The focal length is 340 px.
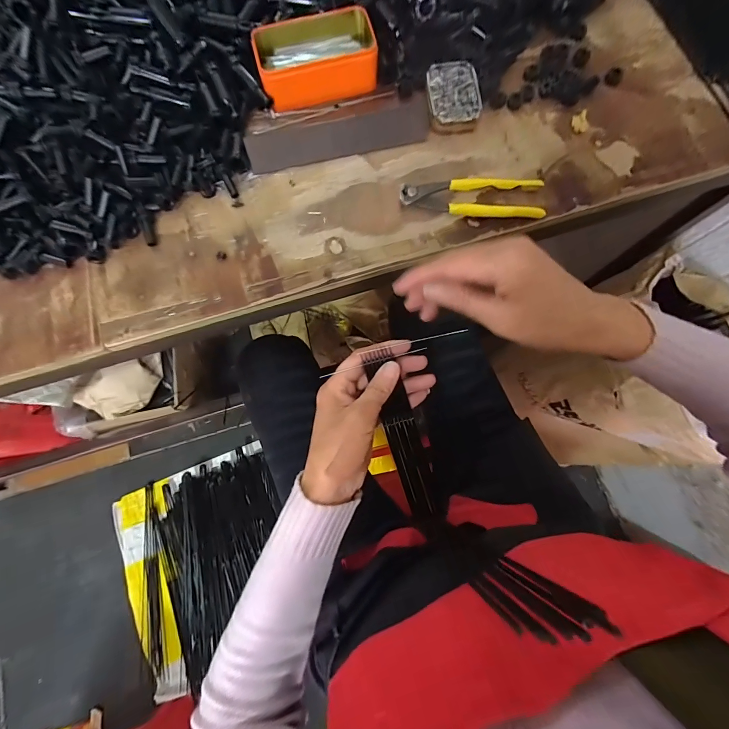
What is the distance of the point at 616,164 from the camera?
41.1 centimetres

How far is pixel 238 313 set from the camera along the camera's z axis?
15.23 inches

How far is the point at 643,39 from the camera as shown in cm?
44.1

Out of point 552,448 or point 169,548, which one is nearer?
point 169,548

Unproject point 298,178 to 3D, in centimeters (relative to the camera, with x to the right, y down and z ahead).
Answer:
(-8.1, -22.8, 41.6)

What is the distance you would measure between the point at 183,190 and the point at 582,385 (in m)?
0.68

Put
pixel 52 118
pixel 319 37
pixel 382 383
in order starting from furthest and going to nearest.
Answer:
pixel 319 37
pixel 52 118
pixel 382 383

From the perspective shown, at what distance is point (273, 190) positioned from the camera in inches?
16.25

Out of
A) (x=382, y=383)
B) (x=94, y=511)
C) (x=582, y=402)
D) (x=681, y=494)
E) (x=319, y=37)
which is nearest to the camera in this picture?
(x=382, y=383)

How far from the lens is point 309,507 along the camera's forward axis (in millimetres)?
268

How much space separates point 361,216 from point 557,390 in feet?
1.68

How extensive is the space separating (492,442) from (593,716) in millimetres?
324

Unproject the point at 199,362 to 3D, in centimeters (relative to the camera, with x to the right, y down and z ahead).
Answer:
(-48.8, -0.5, 100.6)

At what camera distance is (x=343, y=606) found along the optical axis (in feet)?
1.31

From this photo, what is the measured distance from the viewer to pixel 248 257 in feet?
1.30

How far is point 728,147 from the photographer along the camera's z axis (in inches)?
15.95

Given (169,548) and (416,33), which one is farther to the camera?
(169,548)

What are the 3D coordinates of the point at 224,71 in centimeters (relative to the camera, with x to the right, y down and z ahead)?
(-16.9, -35.3, 40.9)

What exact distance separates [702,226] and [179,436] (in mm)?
1291

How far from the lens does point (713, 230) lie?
54.9cm

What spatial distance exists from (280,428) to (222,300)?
17.8 cm

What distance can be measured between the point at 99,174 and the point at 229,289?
186mm
